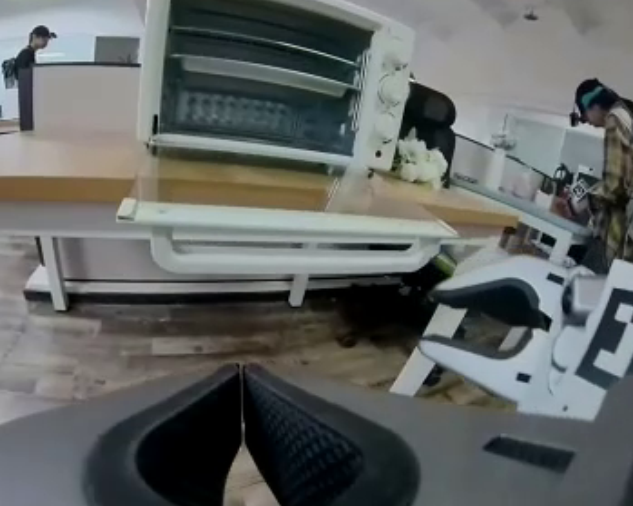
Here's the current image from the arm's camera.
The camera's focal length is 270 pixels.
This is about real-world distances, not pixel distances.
need distance the spot at (37, 202) to the spot at (133, 376)
Close to 82 centimeters.
The spot at (77, 372) from the spot at (126, 276), distance?
About 47 centimeters, straight-line.
Which one is farther, camera-wise: the spot at (37, 202) or the spot at (77, 372)?
the spot at (77, 372)
